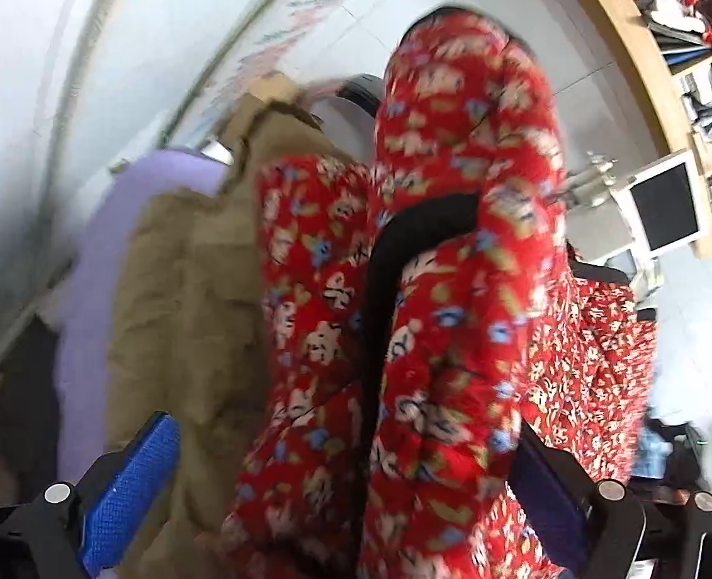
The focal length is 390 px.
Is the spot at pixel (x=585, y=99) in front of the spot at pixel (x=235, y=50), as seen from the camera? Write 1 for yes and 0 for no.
0
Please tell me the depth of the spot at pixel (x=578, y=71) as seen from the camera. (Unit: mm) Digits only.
934
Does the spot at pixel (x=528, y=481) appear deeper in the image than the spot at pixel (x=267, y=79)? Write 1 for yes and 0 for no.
0
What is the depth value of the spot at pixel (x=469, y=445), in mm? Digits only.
85
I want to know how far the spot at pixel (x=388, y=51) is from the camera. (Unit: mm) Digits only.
1077
